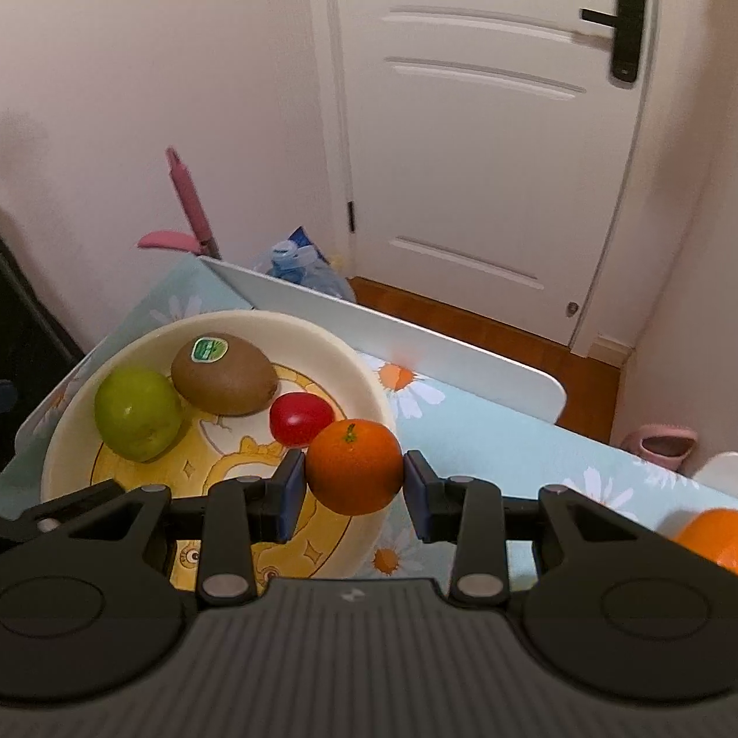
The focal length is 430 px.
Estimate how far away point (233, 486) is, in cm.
9.3
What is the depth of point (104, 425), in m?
0.206
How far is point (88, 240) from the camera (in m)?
0.647
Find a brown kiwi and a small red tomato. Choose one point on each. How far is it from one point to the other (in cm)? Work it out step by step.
Brown kiwi: pixel (221, 373), depth ~ 23.2 cm
Small red tomato: pixel (298, 415), depth ~ 22.3 cm
Offset in the image plane ~ 4.9 cm
Depth offset = 23.2 - 22.3 = 0.9 cm
Distance = sqrt(offset in the image plane**2 + depth offset**2) = sqrt(4.9**2 + 0.9**2) = 5.0 cm
